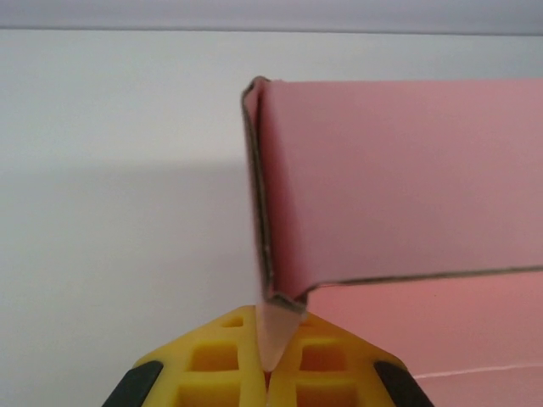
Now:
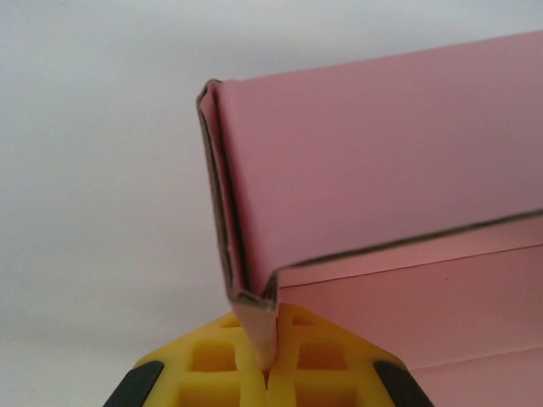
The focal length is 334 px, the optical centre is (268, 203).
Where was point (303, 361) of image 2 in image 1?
on the gripper
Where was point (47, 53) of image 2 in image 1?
out of view
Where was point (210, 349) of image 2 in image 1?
on the gripper
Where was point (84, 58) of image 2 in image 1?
[17, 240]
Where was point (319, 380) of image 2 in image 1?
on the gripper
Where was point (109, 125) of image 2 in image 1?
[47, 295]
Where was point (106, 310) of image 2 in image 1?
out of view
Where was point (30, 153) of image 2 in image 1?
out of view
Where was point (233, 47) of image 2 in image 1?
[153, 190]
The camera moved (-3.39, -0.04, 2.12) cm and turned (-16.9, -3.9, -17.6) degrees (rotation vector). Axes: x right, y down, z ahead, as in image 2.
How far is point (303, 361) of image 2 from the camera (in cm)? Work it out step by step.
Match in image 1: it moves with the camera, so can't triangulate
Depth ≈ 7.0 cm
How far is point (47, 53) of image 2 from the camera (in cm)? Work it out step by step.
Match in image 1: out of view, so can't triangulate
Depth ≈ 23.2 cm
